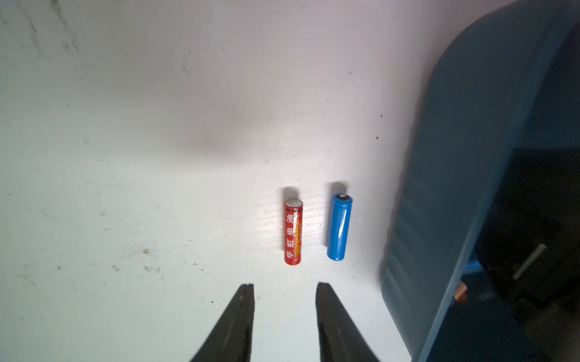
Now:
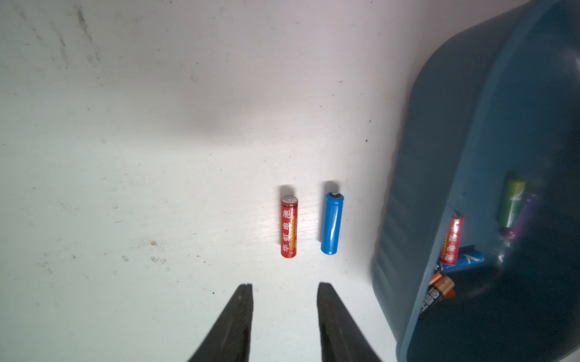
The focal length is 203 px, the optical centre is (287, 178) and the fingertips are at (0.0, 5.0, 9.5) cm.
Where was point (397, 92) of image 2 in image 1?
[412, 84]
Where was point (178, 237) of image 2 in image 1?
[173, 244]
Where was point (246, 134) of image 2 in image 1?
[246, 131]
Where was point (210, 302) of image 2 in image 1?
[209, 311]
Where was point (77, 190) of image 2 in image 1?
[58, 195]
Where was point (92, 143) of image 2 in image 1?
[74, 143]
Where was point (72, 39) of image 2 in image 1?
[44, 24]
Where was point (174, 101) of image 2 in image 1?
[164, 97]
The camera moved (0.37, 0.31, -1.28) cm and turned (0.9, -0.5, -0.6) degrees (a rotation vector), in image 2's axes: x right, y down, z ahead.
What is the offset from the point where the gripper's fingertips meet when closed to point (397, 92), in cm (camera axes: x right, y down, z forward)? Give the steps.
Same point in image 1: (412, 84)
Lens distortion: small
With the camera's turn undone = (412, 84) rotated by (-0.9, 0.5, 0.6) degrees = (415, 89)
Disparity in x = 415 - 397 = 18 px
Pixels from centre = 415 - 287 = 128 px
Depth = (focal length * move right - pixels from centre * move ahead) / disparity = (203 * 0.37 - 128 * (-1.28)) / 18 = (75.11 - (-163.84)) / 18 = 238.95 / 18 = 13.3 cm
Right of the camera ~ 7.2 cm
Down from the camera ~ -5.3 cm
From the fingertips = (right, down, depth) - fingertips = (7.2, -5.3, 13.3) - (0.0, 5.0, 9.5) = (7.2, -10.3, 3.8) cm
Is that point where the fingertips would close? no
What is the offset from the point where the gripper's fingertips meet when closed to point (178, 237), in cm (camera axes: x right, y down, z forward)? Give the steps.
Same point in image 1: (173, 244)
Lens distortion: small
With the camera's turn undone = (173, 244) rotated by (-0.9, 0.5, 0.6) degrees = (174, 246)
Disparity in y = 246 - 237 = 9 px, too small to triangulate
Depth ~ 16.2 cm
Right of the camera ~ -8.7 cm
Down from the camera ~ 4.4 cm
From the fingertips = (right, down, depth) - fingertips = (-8.7, 4.4, 16.2) - (0.0, 5.0, 9.5) = (-8.7, -0.6, 6.7) cm
Is that point where the fingertips would close? no
